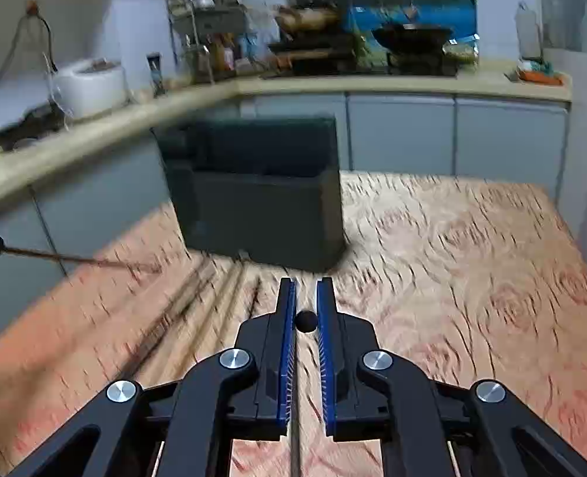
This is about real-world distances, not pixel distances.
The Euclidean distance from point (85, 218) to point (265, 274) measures 0.647 m.
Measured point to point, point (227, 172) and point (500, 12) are 1.498 m apart.
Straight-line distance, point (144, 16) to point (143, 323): 1.421 m.
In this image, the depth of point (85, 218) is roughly 0.819 m.
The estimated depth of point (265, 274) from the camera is 0.419 m.
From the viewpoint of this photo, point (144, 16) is 1.228 m away.
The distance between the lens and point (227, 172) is 0.435 m.
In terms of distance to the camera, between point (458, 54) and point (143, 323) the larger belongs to point (458, 54).
